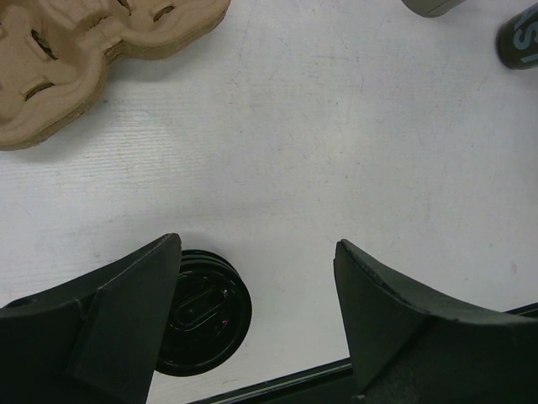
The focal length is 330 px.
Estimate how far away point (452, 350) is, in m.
0.05
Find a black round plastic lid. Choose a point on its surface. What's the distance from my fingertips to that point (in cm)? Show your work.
Where the fingertips would meet: at (256, 244), depth ≈ 14.9 cm
Black round plastic lid: at (210, 316), depth ≈ 26.3 cm
Forward = object depth − fingertip depth = 26.3 − 14.9 = 11.4 cm
Right of the fingertips ≈ -4.0 cm
Down from the fingertips ≈ 7.1 cm
Total distance = √(forward² + right² + down²) = √(11.4² + (-4.0)² + 7.1²) = 14.0 cm
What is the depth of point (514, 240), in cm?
43.4
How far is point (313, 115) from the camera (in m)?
0.33
